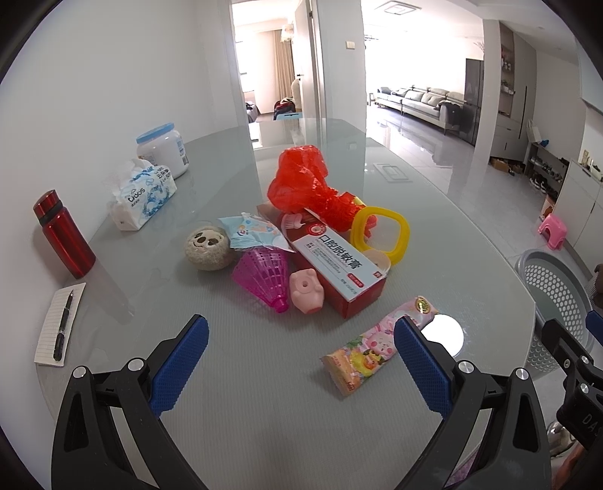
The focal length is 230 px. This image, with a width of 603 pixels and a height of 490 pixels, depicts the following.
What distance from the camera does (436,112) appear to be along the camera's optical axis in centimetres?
334.9

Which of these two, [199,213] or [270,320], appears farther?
[199,213]

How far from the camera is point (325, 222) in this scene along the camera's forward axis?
0.318 meters

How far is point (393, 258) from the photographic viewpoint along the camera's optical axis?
27.2 cm

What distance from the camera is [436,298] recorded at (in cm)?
23.9

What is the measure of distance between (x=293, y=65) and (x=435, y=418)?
6.347 meters

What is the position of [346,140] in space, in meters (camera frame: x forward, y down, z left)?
(0.676, -0.362, -0.146)

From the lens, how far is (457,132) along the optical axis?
328.2 cm

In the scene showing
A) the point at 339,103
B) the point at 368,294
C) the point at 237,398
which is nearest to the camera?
the point at 237,398

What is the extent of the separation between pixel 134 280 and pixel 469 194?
2.552 m

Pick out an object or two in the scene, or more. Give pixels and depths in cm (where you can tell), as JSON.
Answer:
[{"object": "red plastic bag", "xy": [302, 181], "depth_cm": 27.3}, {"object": "pen", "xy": [62, 324]}, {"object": "pink shuttlecock", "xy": [264, 275], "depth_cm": 24.3}, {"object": "pink pig toy", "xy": [306, 292], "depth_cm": 22.6}, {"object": "blue wrapper", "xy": [253, 230], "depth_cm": 26.7}, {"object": "panda ball", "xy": [208, 247], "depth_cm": 27.2}]

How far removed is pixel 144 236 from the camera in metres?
0.385

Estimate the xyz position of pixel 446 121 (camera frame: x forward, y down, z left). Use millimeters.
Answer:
(3184, -2460, -2702)

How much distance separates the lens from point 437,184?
195.6 centimetres

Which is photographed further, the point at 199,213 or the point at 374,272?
the point at 199,213

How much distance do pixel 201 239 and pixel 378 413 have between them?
0.286 meters

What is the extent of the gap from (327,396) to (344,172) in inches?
17.42

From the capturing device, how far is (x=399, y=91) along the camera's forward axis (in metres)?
4.848
